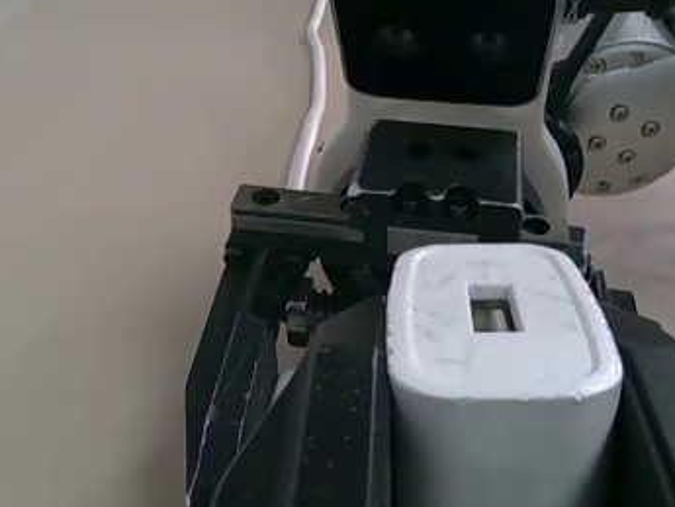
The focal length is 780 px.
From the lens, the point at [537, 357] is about 2.7 inches away.
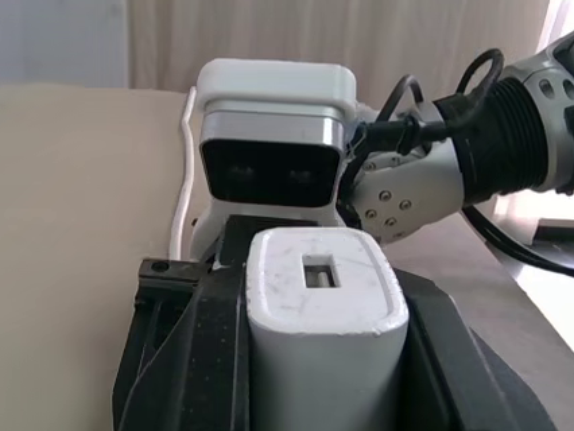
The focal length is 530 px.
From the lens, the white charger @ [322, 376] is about 2.7 inches away.
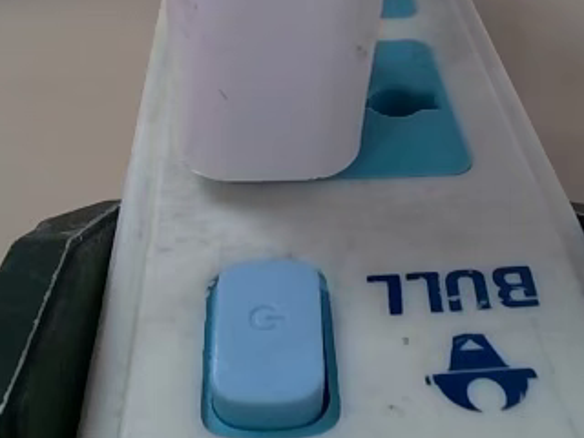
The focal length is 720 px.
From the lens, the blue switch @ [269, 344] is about 2.8 inches away.
